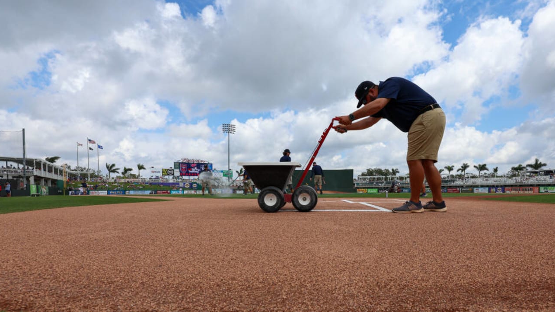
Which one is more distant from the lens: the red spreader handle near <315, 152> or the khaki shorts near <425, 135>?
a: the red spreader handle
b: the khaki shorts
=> a
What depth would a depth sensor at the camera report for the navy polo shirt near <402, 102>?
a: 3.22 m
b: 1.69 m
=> a
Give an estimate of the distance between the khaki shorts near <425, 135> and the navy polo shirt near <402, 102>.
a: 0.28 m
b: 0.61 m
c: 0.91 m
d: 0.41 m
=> d
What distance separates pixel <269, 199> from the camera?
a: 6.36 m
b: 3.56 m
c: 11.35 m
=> b
